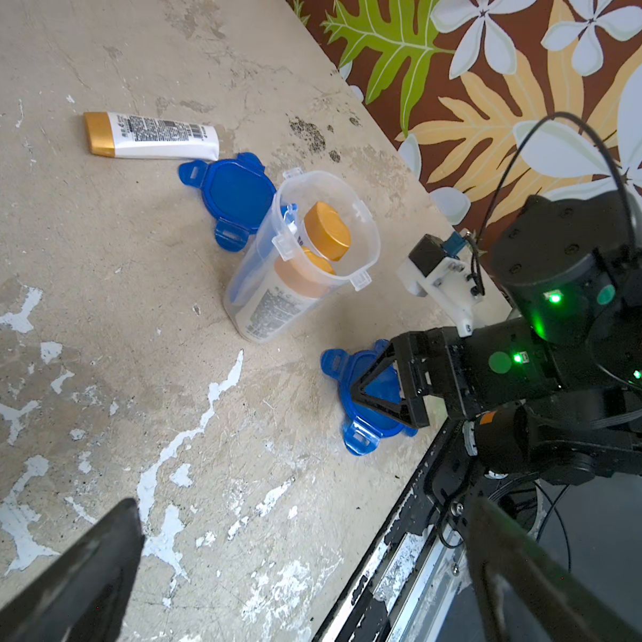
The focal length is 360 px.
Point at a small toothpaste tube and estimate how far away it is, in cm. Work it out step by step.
Pixel: (123, 135)
Opposite edges: (87, 133), (217, 138)
Apparent size = sqrt((217 - 87)^2 + (138 - 133)^2) = 130 px
Physical size ≈ 11.7 cm
Depth = focal length * physical size / apparent size = 360 * 11.7 / 130 = 32.4 cm
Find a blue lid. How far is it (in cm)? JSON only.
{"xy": [238, 190], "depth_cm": 38.8}
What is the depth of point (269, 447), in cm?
31.0
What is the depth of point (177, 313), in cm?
31.5
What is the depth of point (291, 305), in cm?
26.6
